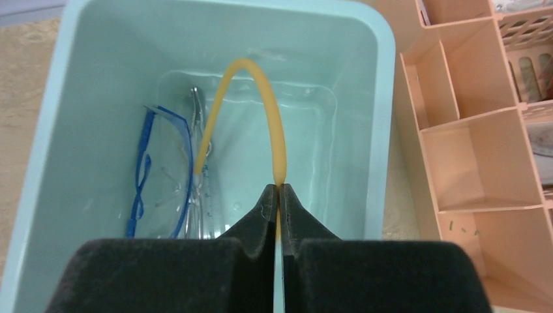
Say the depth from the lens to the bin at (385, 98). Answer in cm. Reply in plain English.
Looking through the camera, the bin at (385, 98) is about 17.2 cm away.
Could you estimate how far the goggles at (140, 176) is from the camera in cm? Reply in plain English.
Measured from the camera, the goggles at (140, 176) are 26.2 cm away.
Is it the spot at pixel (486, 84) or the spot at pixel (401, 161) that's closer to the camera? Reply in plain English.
In the comparison between the spot at pixel (486, 84) and the spot at pixel (401, 161), the closer to the camera is the spot at pixel (486, 84).
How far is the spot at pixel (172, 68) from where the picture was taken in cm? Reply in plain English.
The spot at pixel (172, 68) sits 27.5 cm from the camera.
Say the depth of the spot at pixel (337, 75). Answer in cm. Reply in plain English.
Looking through the camera, the spot at pixel (337, 75) is about 24.2 cm away.
